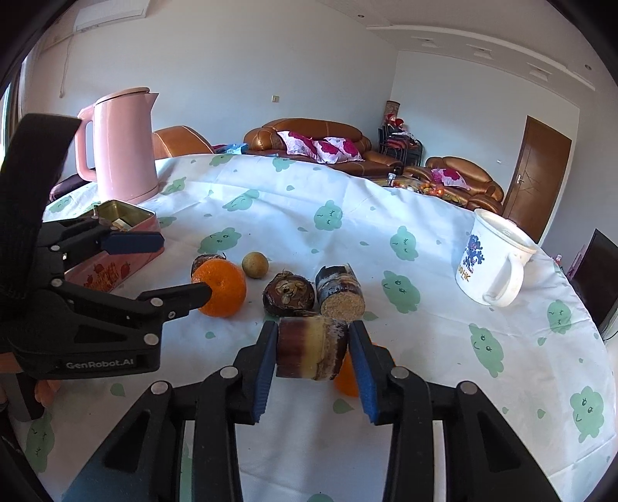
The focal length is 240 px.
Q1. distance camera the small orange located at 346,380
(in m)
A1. 0.138 m

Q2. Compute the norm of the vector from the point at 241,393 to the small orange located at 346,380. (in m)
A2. 0.087 m

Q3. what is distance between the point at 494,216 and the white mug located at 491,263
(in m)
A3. 0.082 m

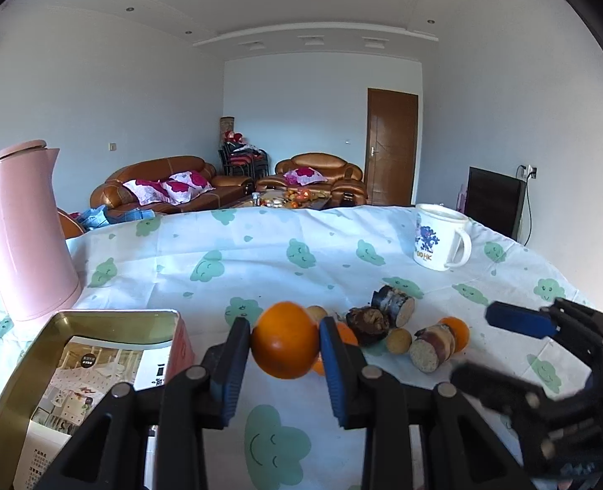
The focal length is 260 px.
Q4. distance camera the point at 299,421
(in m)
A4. 0.149 m

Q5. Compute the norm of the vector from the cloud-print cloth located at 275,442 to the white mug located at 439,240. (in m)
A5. 0.366 m

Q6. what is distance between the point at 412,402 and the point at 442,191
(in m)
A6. 3.569 m

